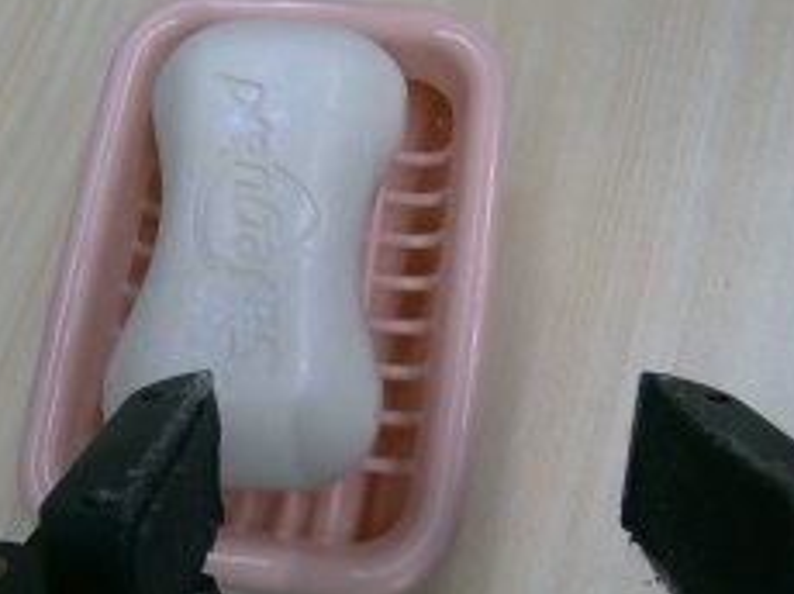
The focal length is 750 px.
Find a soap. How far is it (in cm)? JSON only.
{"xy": [281, 94], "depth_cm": 13.7}
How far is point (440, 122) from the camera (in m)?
0.17
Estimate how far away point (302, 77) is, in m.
0.14
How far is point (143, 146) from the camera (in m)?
0.16
